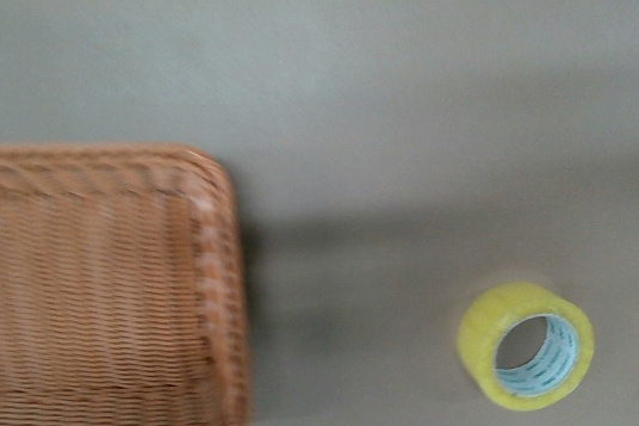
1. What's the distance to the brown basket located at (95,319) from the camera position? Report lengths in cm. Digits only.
39.3
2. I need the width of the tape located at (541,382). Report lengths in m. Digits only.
0.126
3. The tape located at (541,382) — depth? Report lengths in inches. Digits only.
17.4
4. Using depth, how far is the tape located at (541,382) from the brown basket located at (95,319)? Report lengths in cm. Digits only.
41.2
